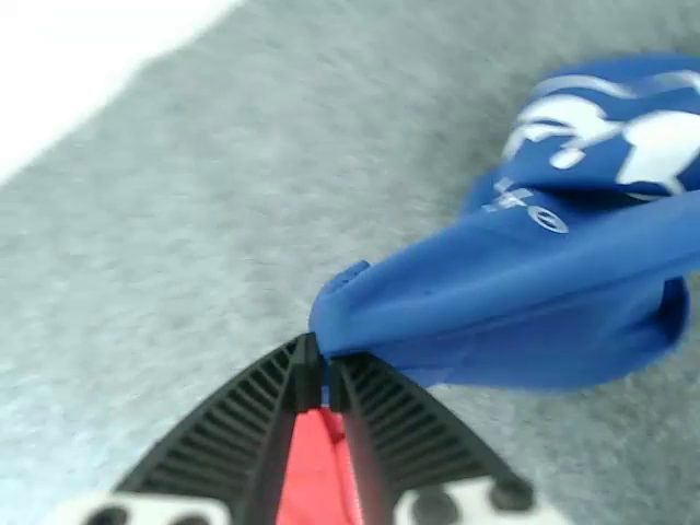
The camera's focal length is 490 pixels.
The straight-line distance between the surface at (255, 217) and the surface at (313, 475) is 17.2 centimetres.
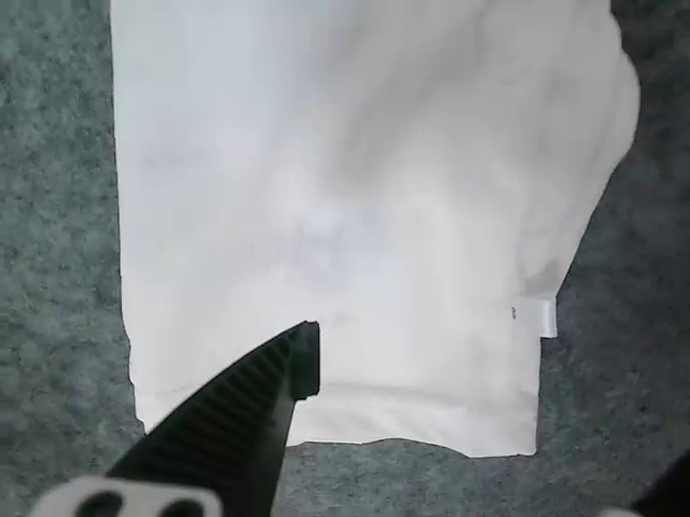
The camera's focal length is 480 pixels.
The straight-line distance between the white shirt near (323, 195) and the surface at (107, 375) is 12.4 centimetres.
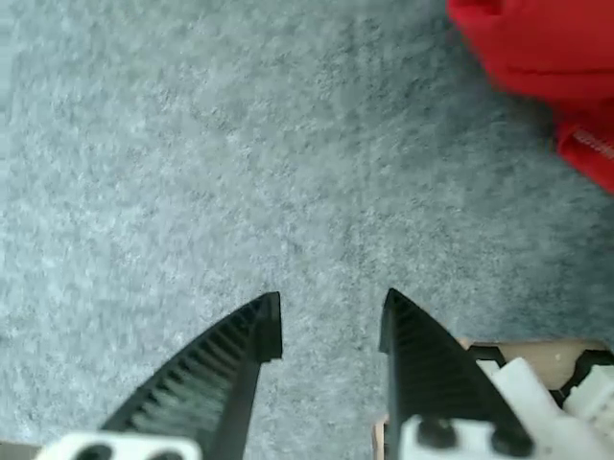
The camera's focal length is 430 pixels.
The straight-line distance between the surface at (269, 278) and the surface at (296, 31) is 12.2 centimetres.
